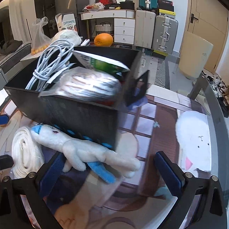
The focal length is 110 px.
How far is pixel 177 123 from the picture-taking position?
5.70 inches

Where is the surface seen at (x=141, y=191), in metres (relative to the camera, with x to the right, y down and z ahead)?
(0.029, 0.080, 0.090)

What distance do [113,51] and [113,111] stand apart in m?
0.120

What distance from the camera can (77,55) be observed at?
112 mm

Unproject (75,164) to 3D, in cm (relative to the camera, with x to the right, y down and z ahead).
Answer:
(-3.6, 4.5, 8.7)

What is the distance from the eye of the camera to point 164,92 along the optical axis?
188 mm

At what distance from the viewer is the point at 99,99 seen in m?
0.087

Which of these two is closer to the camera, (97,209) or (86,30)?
(97,209)

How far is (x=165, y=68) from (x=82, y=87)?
1.448 meters

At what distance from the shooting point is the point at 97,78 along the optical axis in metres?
0.084

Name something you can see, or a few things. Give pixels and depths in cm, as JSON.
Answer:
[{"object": "white-and-blue plush toy", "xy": [87, 153], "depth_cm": 8.9}, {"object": "black box", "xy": [77, 116], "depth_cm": 7.7}]

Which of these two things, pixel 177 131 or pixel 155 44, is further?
pixel 155 44

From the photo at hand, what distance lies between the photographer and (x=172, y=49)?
51.32 inches

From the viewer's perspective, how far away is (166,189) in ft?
0.291

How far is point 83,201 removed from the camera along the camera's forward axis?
0.267 ft

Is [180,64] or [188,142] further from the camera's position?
[180,64]

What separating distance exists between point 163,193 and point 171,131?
83 mm

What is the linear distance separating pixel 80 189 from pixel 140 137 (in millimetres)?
94
